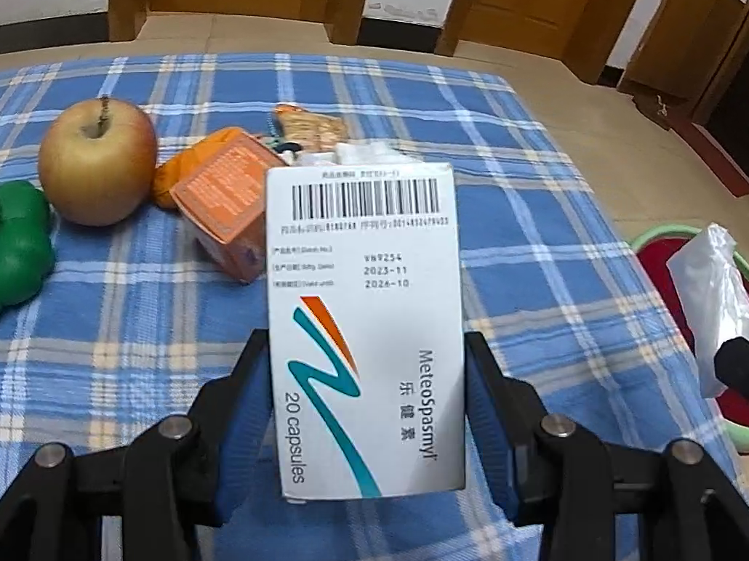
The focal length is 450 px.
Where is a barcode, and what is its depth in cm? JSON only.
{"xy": [355, 197], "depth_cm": 11.2}
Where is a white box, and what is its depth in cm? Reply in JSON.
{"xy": [363, 243], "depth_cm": 11.0}
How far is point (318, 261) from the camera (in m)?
0.109
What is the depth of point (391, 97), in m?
0.372
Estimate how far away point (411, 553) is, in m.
0.142
